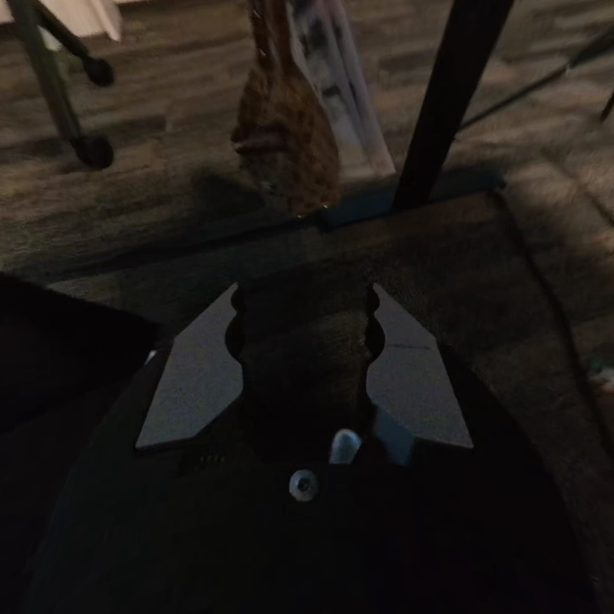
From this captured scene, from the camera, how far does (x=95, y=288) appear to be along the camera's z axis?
27.58 inches

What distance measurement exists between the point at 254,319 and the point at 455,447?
59.1cm

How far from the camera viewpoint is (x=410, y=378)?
3.04 inches

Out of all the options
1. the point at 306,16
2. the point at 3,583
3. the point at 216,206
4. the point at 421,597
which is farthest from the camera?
the point at 216,206

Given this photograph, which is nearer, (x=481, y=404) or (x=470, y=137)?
(x=481, y=404)

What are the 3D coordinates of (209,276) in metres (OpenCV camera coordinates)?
(-0.264, -0.083, 0.697)

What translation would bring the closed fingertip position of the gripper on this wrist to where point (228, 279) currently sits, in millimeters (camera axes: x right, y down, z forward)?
(-210, -60, 536)

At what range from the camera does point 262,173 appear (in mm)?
494

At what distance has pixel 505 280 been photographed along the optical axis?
637 millimetres

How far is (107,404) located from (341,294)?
500 millimetres

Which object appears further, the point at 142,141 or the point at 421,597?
the point at 142,141

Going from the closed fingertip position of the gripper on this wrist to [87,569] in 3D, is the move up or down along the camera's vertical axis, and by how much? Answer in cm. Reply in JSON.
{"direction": "down", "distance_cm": 5.5}

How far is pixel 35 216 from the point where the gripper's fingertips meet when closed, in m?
1.17

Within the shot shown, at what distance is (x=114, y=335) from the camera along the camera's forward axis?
1.157ft

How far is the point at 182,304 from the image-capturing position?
662mm

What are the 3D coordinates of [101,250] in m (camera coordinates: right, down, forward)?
(-0.609, -0.166, 0.764)

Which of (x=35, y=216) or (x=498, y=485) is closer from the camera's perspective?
(x=498, y=485)

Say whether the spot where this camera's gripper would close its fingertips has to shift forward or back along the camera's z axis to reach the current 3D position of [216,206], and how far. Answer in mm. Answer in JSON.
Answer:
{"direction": "forward", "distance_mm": 669}

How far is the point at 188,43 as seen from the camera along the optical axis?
1.45m

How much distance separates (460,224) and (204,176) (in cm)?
83.9

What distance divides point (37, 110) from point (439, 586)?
1.94 m

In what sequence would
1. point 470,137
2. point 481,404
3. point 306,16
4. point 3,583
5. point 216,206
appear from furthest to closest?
1. point 470,137
2. point 216,206
3. point 306,16
4. point 3,583
5. point 481,404

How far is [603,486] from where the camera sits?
1.455ft

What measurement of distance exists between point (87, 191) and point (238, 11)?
5.540 ft

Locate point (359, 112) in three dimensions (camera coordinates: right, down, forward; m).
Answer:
(0.093, -0.344, 0.454)

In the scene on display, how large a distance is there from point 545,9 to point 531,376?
85.40 inches

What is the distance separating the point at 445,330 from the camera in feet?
1.93
